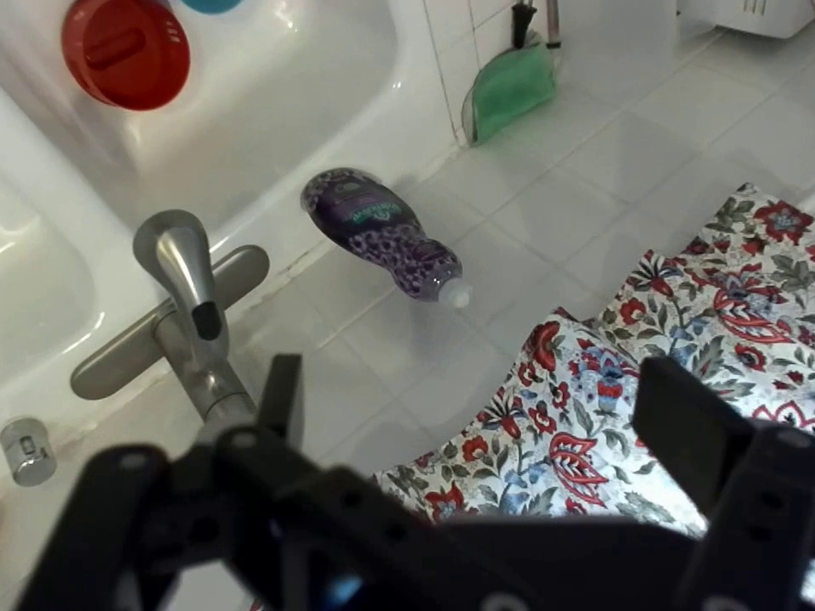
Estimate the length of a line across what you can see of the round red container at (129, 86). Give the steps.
Physical span: about 13.2 cm
Opposite edges: (63, 55), (189, 55)
Span in the image = 189 - 63 = 126 px
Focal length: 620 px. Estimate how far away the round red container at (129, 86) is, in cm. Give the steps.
Distance = focal length * physical span / span in the image = 620 * 13.2 / 126 = 65.0 cm
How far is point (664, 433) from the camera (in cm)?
14.6
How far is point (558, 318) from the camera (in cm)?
49.4
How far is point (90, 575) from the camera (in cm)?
8.3
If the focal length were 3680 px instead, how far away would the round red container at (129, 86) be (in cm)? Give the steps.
Distance = focal length * physical span / span in the image = 3680 * 13.2 / 126 = 385.5 cm
